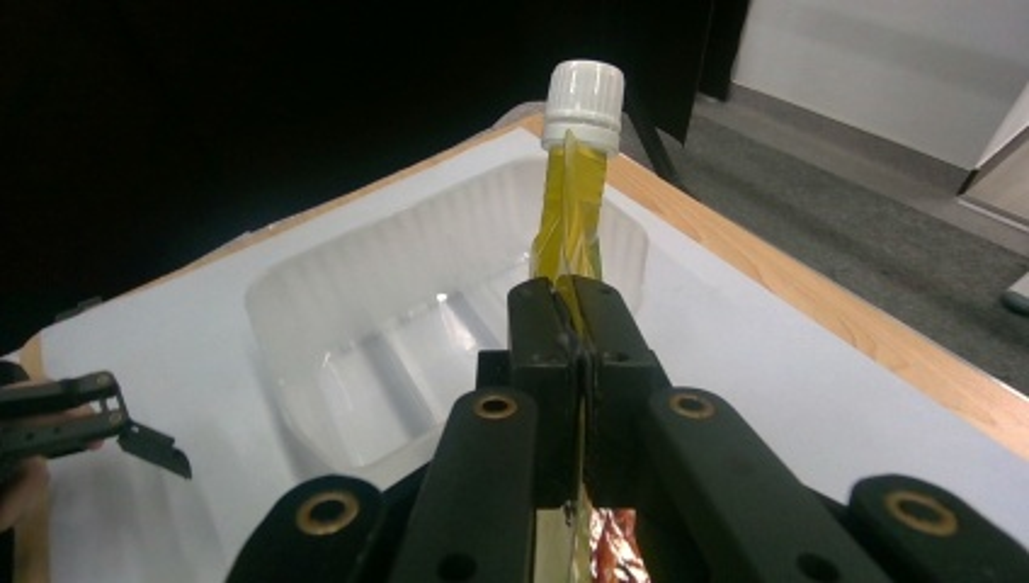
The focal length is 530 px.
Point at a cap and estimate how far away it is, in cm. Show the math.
Pixel: (588, 81)
Endpoints: (547, 102), (620, 108)
Size in pixels = sqrt((620 - 547)^2 + (108 - 102)^2) = 73 px
Real size ≈ 1.9 cm
Distance = focal length * real size / size in pixels = 530 * 1.9 / 73 = 13.8 cm
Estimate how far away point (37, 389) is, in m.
0.263
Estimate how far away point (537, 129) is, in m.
0.613
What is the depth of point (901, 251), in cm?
129.6
